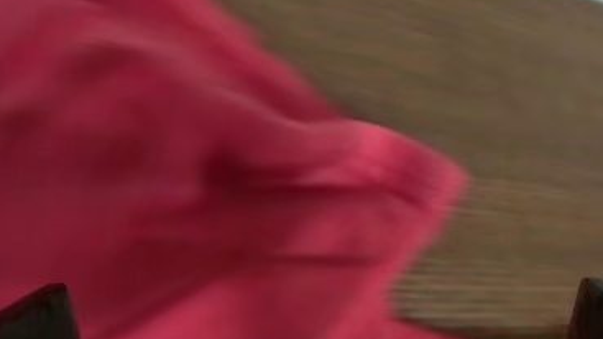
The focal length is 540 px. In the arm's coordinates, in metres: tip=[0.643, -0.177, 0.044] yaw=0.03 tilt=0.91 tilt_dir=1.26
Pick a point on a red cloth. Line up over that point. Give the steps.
Red cloth: pixel (61, 134)
Spot straight below the gripper: (253, 316)
Offset right in the image: about -0.050 m
Offset up in the image: about 0.040 m
Image right, in the arm's axes = (cos(yaw), sin(yaw)) = (cos(0.03), sin(0.03)) = (1.000, 0.030)
Image up, in the arm's axes = (-sin(yaw), cos(yaw)) = (-0.030, 1.000)
Move = offset right * image right + offset up * image up = -0.050 * (1.000, 0.030) + 0.040 * (-0.030, 1.000) = (-0.051, 0.038) m
Target = tip + move = (0.643, -0.177) + (-0.051, 0.038) = (0.592, -0.139) m
Distance to move = sqrt((-0.051)^2 + 0.038^2) = 0.064 m
Already lined up (within 0.02 m)? 0.064 >= 0.02, so no
